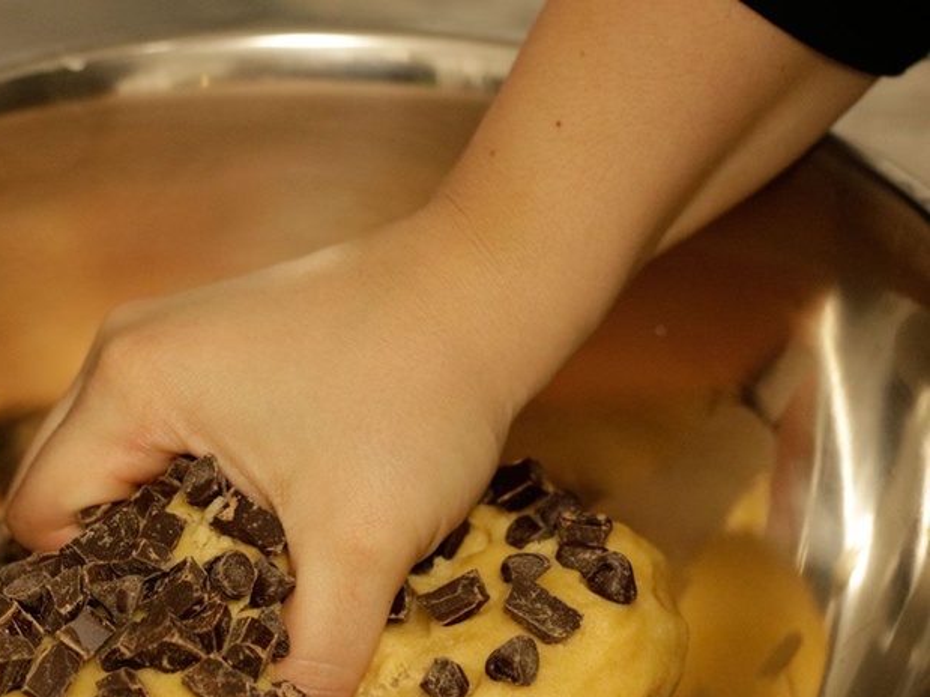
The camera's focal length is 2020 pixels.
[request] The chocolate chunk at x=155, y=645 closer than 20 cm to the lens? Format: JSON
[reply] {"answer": false}
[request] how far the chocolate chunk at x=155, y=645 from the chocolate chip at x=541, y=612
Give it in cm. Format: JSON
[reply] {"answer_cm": 6.8}
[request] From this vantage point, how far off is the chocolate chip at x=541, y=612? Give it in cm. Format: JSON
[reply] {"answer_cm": 35.1}
